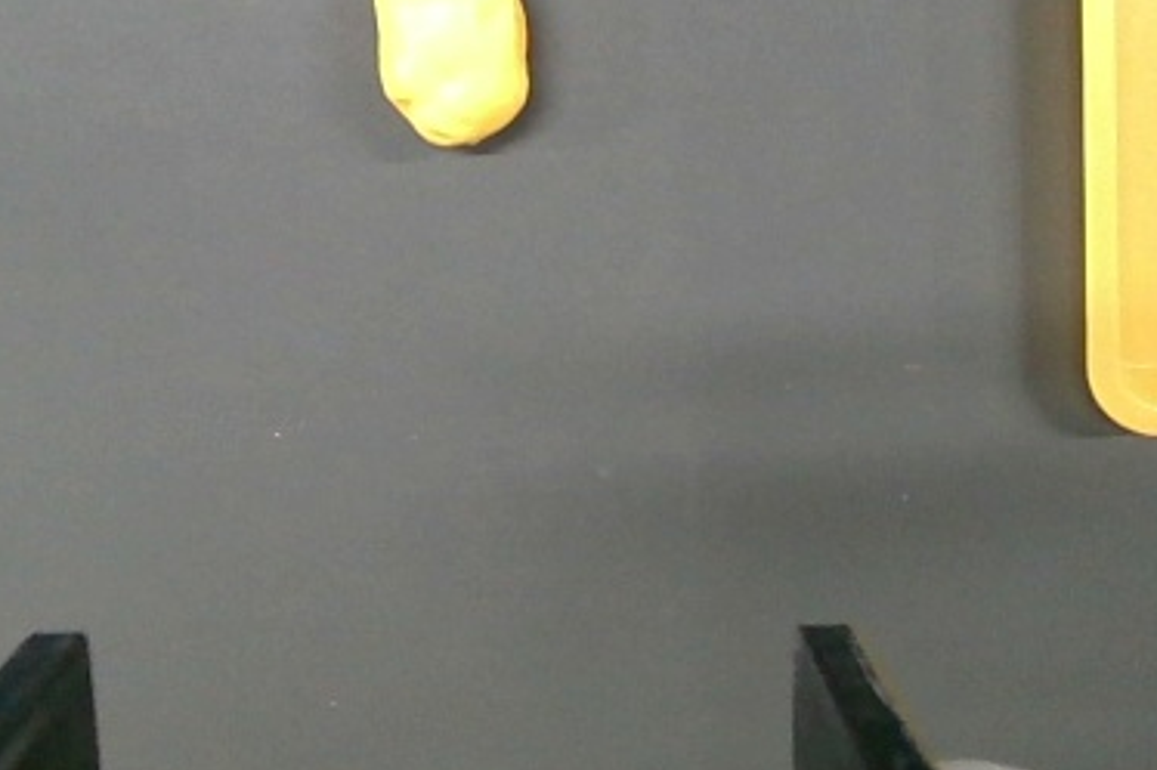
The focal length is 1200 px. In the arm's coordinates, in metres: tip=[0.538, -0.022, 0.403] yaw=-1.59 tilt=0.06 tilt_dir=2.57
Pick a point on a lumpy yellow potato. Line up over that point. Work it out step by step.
Lumpy yellow potato: at (447, 1)
Going straight down, the gripper lands at: (529, 265)
Error right in the picture ≈ -0.030 m
Error up in the picture ≈ 0.119 m
Picture right, in the arm's axes = (cos(yaw), sin(yaw)) = (cos(-1.59), sin(-1.59)) = (-0.019, -1.000)
Picture up, in the arm's axes = (-sin(yaw), cos(yaw)) = (1.000, -0.019)
Move = error right × picture right + error up × picture up = -0.030 × (-0.019, -1.000) + 0.119 × (1.000, -0.019) = (0.120, 0.028) m
New position = tip + move = (0.538, -0.022) + (0.120, 0.028) = (0.658, 0.006) m
Distance to move = √(0.120² + 0.028²) = 0.123 m
Lined up before the move (within 0.02 m)? 0.123 ≥ 0.02, so no
